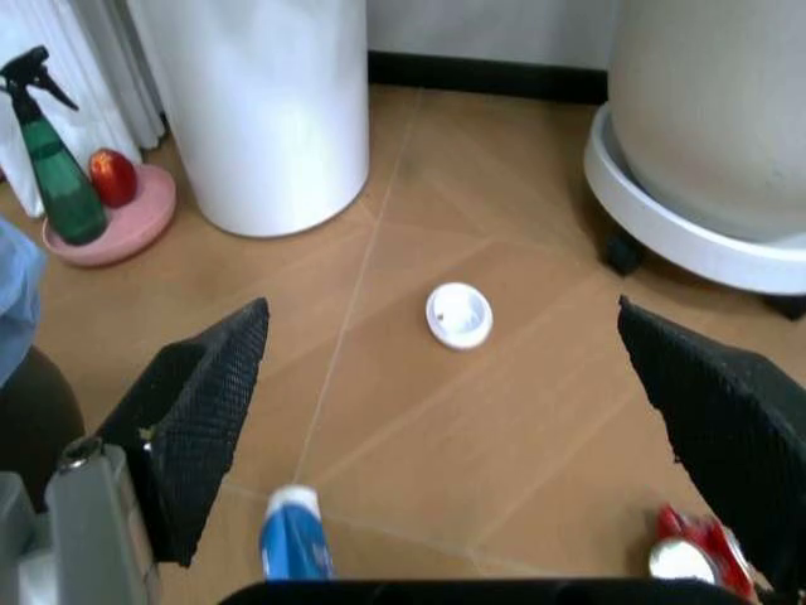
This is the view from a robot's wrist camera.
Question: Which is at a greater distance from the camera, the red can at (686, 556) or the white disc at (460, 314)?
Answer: The white disc.

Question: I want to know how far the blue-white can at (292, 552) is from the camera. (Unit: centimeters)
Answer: 36.3 centimeters.

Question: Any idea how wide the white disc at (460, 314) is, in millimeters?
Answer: 94 millimeters.

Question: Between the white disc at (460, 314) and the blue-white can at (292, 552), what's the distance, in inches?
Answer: 12.6 inches.

